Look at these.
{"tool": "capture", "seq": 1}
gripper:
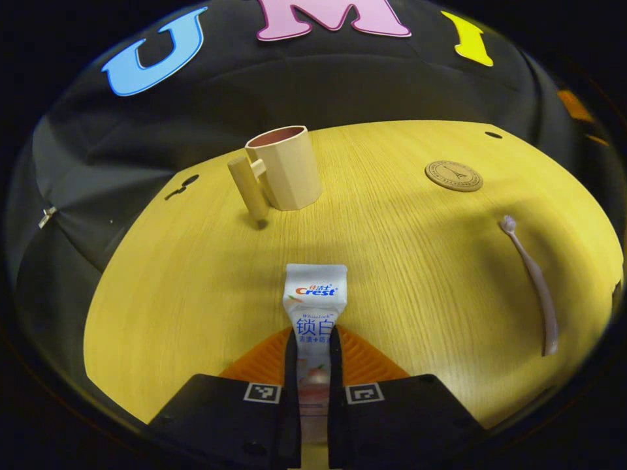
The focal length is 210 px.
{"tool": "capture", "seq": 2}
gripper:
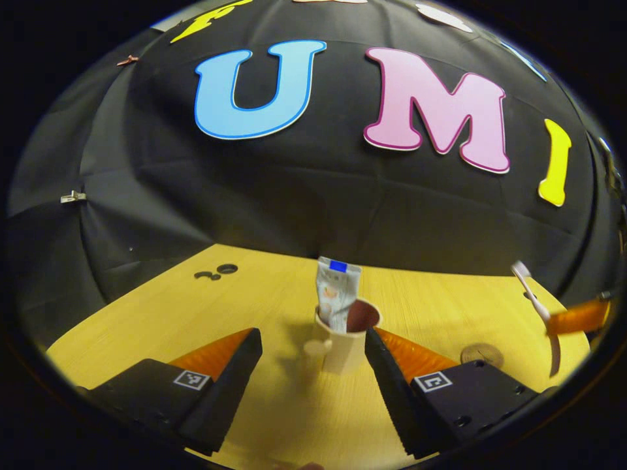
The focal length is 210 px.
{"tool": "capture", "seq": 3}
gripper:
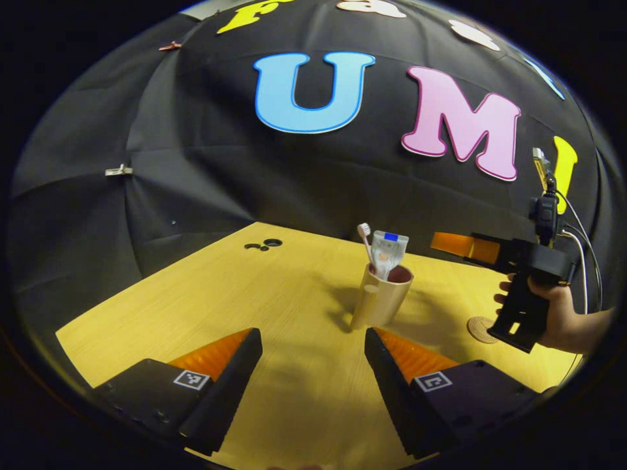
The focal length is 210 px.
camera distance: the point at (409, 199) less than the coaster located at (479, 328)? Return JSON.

{"estimate": false}

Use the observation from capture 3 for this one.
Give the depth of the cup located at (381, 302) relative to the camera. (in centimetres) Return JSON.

{"estimate_cm": 28.0}

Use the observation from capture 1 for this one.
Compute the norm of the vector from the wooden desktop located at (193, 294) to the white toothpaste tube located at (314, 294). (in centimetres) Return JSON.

{"estimate_cm": 14.6}

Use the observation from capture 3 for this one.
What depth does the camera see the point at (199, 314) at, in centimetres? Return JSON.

{"estimate_cm": 27.4}

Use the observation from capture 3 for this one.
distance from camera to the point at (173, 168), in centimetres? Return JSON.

{"estimate_cm": 55.2}

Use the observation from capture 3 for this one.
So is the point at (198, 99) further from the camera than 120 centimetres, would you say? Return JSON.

{"estimate": false}

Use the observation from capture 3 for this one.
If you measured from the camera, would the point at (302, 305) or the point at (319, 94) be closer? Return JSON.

{"estimate": "point at (302, 305)"}

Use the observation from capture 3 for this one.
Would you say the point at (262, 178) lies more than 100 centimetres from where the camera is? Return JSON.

{"estimate": false}

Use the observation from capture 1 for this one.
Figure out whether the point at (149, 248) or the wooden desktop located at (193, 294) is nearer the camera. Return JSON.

{"estimate": "wooden desktop located at (193, 294)"}

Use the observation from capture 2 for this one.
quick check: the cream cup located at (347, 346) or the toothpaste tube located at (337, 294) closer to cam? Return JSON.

{"estimate": "cream cup"}

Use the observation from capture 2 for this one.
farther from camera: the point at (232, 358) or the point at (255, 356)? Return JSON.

{"estimate": "point at (255, 356)"}

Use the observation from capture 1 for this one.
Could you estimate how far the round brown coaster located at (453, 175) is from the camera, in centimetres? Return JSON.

{"estimate_cm": 24.5}

